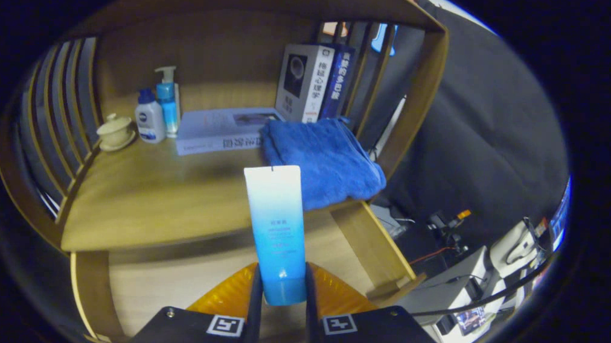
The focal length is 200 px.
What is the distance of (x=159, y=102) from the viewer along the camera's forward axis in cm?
28.2

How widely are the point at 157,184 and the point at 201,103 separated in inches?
10.42

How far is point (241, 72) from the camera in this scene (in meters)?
0.390

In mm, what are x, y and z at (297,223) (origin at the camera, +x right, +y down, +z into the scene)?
(-5, 38, 124)

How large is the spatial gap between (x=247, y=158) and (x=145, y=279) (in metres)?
0.312

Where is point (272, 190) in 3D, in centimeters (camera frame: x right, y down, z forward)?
(-2.0, 1.3, 12.0)

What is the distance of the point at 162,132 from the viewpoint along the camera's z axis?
0.319 metres

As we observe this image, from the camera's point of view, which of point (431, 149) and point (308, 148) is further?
point (431, 149)

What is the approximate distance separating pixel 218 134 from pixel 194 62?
21.6cm

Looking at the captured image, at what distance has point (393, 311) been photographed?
0.192ft

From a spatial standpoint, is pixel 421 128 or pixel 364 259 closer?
pixel 364 259

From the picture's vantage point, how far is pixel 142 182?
232mm

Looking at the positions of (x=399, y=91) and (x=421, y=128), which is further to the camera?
(x=421, y=128)

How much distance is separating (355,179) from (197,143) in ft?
0.883

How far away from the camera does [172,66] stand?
286 millimetres

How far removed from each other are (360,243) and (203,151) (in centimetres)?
35.4

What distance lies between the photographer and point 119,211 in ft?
0.579

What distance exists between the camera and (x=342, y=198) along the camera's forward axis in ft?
0.881

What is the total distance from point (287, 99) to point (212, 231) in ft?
1.138

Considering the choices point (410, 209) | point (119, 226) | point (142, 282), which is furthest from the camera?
point (410, 209)

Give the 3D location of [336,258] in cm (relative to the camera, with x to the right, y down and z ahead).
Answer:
(6.3, 18.6, 33.8)

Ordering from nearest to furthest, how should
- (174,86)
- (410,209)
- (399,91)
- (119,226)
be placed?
(119,226), (174,86), (399,91), (410,209)

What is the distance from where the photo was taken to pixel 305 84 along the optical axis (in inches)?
13.49
